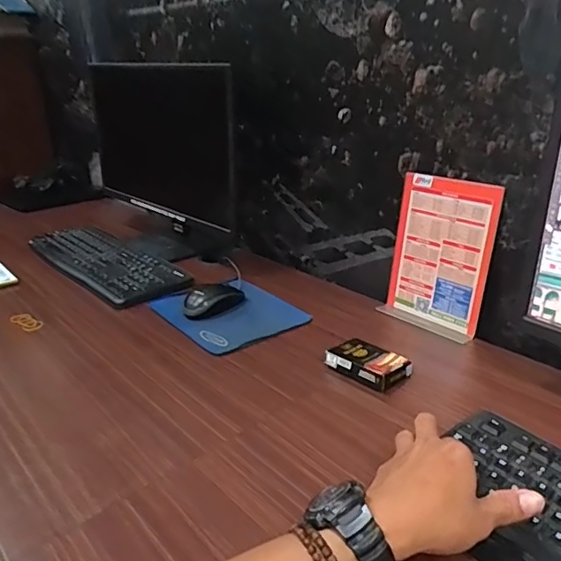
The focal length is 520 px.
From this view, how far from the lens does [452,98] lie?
2.263 ft

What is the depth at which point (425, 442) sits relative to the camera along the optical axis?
40.4cm

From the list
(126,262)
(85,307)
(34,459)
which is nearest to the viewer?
(34,459)

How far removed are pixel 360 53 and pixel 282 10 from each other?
0.630 feet

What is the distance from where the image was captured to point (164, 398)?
64.2cm

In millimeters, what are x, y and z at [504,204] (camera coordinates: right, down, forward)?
(293, -99, 674)

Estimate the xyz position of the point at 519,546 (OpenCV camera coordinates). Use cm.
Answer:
(18.5, 20.6, 39.9)

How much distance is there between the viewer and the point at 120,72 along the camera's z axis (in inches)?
42.44

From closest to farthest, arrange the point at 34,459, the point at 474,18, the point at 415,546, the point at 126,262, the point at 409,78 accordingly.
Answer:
the point at 415,546
the point at 34,459
the point at 474,18
the point at 409,78
the point at 126,262

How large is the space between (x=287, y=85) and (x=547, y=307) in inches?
23.17

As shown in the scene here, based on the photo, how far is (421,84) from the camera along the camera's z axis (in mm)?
719

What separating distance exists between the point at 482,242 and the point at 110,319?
55.2 cm

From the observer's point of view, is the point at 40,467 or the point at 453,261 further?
the point at 453,261

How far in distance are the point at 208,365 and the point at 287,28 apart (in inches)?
22.96

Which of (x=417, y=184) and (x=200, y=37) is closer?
(x=417, y=184)

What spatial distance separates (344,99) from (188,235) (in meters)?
0.45

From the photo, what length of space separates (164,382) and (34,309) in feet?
1.39

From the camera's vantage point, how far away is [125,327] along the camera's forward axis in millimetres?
766

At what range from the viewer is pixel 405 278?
2.622 ft

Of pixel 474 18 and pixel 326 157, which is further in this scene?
pixel 326 157

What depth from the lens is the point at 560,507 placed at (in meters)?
0.42

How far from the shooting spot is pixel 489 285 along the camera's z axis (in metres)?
0.71

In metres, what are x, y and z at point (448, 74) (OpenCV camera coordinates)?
(0.223, -0.274, 0.688)
